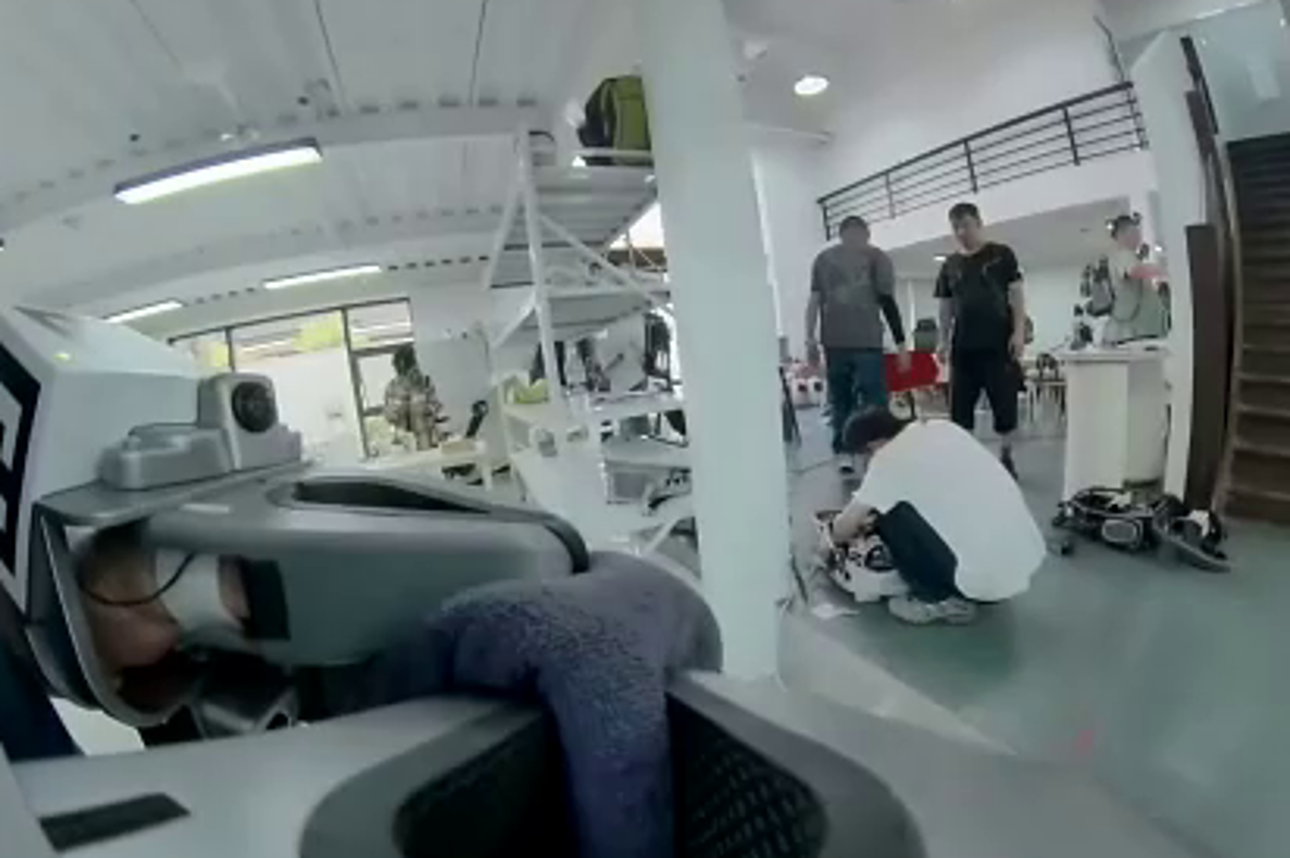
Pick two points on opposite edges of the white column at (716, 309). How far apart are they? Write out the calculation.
True span ~ 30.1 cm
Opposite edges: (678, 314), (772, 303)
Span in the image = sqrt((772 - 678)**2 + (314 - 303)**2) = 95 px
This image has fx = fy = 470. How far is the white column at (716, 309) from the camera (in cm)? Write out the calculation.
Depth = focal length * true span / span in the image = 470 * 30.1 / 95 = 148.9 cm
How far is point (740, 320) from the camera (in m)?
1.442
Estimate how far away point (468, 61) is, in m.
1.979
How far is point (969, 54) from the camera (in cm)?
446.7
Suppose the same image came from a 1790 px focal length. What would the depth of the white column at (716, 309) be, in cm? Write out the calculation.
Depth = focal length * true span / span in the image = 1790 * 30.1 / 95 = 567.1 cm
